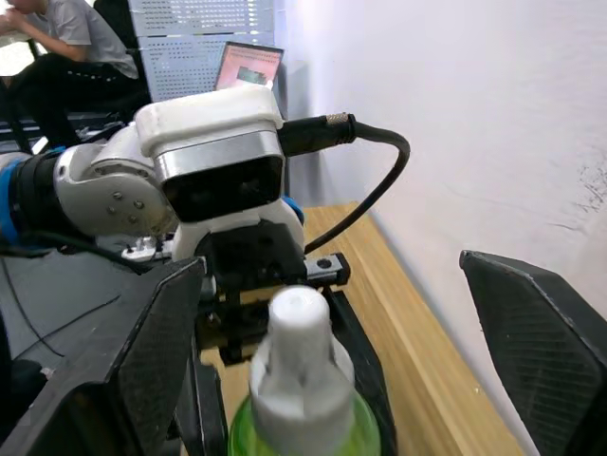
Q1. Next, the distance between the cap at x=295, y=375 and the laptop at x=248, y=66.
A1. Roughly 47.3 in

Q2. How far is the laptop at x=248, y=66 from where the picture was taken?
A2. Roughly 45.1 in

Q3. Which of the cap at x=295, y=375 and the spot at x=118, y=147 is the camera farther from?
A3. The spot at x=118, y=147

